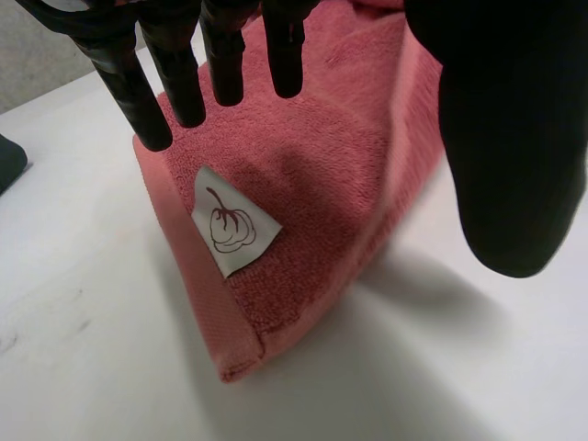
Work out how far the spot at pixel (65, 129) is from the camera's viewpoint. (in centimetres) 39.5 cm
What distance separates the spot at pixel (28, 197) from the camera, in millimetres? 287 mm
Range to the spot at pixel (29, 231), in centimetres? 24.8 cm
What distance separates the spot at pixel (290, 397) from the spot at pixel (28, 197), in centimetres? 28.1 cm
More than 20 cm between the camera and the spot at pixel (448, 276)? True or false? false
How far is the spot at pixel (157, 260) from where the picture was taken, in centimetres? 18.5 cm
